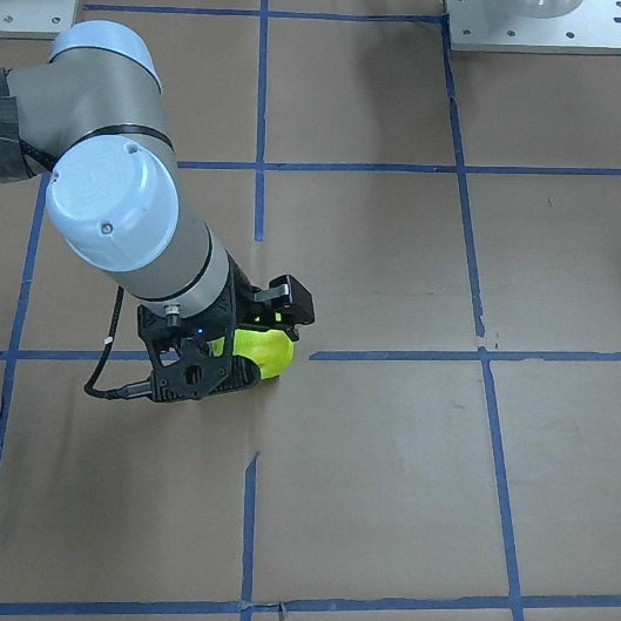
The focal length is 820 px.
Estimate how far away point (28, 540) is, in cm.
75.2
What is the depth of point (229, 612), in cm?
73.2
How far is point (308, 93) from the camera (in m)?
1.031
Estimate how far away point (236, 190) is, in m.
0.948
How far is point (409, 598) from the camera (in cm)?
74.4
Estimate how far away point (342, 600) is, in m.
0.741
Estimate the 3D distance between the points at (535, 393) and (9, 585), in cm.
53.5
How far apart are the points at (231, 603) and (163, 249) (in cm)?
38.3
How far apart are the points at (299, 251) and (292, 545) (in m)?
0.311
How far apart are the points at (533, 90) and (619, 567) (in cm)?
57.1
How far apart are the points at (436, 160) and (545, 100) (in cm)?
17.6
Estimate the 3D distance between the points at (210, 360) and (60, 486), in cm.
27.6
